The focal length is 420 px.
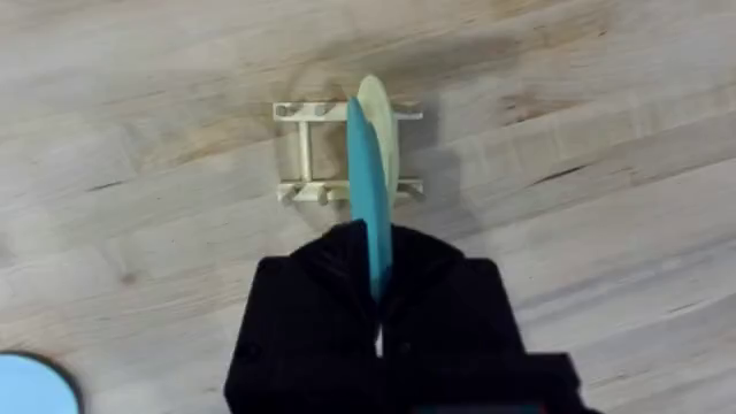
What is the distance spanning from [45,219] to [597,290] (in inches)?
20.22

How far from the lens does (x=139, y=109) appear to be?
1.159 ft

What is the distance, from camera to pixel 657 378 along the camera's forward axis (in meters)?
0.442

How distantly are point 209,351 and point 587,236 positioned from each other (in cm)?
37.6

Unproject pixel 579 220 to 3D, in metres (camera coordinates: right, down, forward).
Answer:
(0.198, 0.019, 0.405)

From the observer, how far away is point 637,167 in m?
0.401

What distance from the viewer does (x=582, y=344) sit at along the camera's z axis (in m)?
0.428

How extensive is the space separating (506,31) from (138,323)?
16.61 inches

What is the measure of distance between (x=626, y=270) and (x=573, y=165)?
0.124 metres

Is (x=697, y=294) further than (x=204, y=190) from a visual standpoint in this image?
Yes

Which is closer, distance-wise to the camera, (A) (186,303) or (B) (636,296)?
(A) (186,303)

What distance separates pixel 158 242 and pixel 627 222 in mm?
440

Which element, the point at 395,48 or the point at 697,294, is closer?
the point at 395,48

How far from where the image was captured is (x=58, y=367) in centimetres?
38.2

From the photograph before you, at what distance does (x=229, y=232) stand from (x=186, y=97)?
12.2 centimetres

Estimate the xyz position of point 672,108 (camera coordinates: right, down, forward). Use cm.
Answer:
(28.2, -8.7, 39.5)

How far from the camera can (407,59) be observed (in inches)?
14.42

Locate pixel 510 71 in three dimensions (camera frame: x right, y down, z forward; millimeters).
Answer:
(122, -115, 376)

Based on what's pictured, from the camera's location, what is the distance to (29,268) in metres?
0.366

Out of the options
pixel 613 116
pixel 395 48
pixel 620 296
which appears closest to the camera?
pixel 395 48

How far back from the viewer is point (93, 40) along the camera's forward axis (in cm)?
34.2

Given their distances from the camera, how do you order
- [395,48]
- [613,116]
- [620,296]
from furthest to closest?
1. [620,296]
2. [613,116]
3. [395,48]

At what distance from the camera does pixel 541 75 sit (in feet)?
1.243
